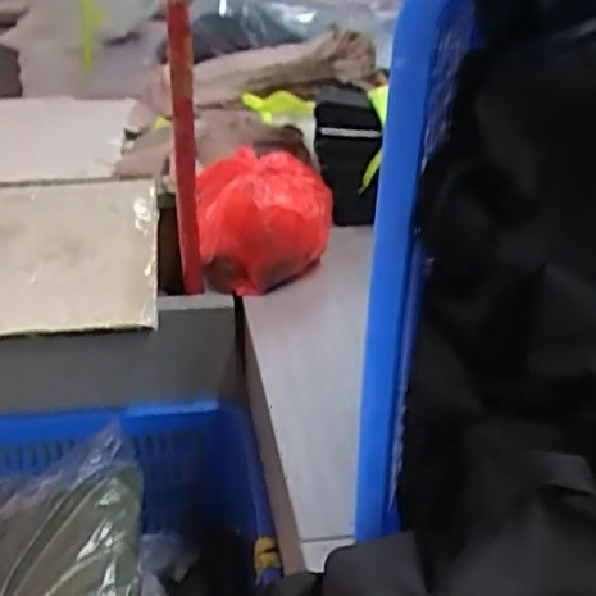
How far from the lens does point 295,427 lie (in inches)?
28.18

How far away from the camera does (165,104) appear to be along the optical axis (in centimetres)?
161.2

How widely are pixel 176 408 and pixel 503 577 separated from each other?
0.638 m

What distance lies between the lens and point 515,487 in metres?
0.397

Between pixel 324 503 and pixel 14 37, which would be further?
pixel 14 37

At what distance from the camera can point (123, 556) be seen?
2.767 feet

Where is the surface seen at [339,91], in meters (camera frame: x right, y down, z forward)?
(0.068, -0.345, 1.353)

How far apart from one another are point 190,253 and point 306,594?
0.513 meters

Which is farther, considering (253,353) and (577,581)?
(253,353)

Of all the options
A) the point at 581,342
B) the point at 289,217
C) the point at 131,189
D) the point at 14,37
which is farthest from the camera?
the point at 14,37

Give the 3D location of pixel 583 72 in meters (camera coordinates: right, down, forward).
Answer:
(0.124, -0.098, 0.357)

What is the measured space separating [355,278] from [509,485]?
62.3 centimetres

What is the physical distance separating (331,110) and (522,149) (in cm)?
72.2

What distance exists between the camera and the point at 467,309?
20.02 inches

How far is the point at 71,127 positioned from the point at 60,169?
0.528 ft

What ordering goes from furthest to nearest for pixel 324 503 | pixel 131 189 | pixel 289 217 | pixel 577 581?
pixel 131 189
pixel 289 217
pixel 324 503
pixel 577 581

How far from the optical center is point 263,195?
0.905 metres

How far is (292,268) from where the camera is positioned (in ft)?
3.160

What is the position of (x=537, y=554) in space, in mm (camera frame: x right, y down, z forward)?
(113, 121, 375)

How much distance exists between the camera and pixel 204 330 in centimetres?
92.9

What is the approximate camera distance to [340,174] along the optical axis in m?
1.068

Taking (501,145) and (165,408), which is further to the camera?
(165,408)

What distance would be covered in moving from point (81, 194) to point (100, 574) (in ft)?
1.825
